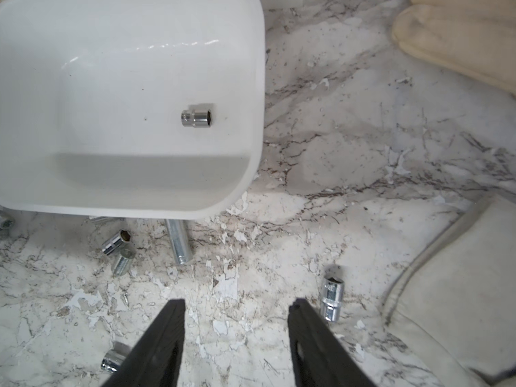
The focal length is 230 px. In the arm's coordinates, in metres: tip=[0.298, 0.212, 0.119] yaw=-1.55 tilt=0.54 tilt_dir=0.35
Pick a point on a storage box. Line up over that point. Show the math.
Storage box: at (8, 88)
Spot straight below the gripper: (255, 250)
Offset right in the picture ≈ -0.225 m
Offset up in the picture ≈ 0.137 m
Picture right, in the arm's axes = (cos(yaw), sin(yaw)) = (cos(-1.55), sin(-1.55)) = (0.021, -1.000)
Picture up, in the arm's axes = (-sin(yaw), cos(yaw)) = (1.000, 0.021)
Move = offset right × picture right + offset up × picture up = -0.225 × (0.021, -1.000) + 0.137 × (1.000, 0.021) = (0.132, 0.228) m
New position = tip + move = (0.298, 0.212) + (0.132, 0.228) = (0.430, 0.440) m
Length of the move = √(0.132² + 0.228²) = 0.263 m
Lined up before the move (within 0.02 m)? 0.263 ≥ 0.02, so no
